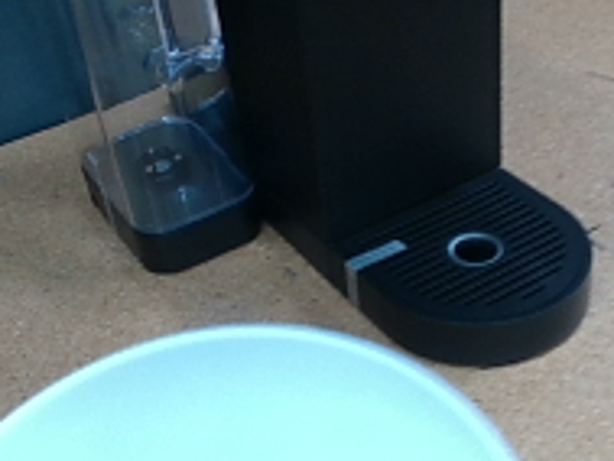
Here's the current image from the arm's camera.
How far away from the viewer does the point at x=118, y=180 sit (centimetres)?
about 54.3 cm

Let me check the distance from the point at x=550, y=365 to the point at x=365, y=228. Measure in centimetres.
about 12.2 cm

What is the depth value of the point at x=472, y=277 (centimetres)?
about 49.5 cm

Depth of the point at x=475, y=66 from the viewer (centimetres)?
about 52.3 cm

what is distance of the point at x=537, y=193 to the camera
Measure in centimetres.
about 54.7 cm

